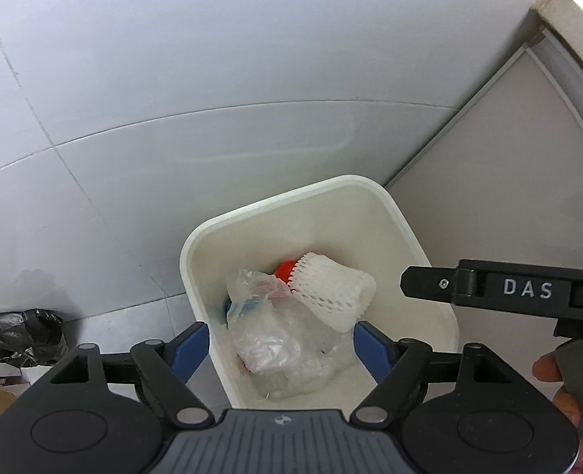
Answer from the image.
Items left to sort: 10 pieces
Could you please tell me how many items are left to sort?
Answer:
10 pieces
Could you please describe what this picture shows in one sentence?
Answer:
A black gripper is positioned over a white bin holding crumpled clear plastic, a white textured item and something red, with pale tiled surfaces around it.
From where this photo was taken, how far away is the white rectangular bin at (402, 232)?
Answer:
about 285 millimetres
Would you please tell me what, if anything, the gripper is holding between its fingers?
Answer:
The gripper isn't holding anything between its fingers.
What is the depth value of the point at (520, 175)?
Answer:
about 206 millimetres
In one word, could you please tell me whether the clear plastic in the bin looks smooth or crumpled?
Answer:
Crumpled
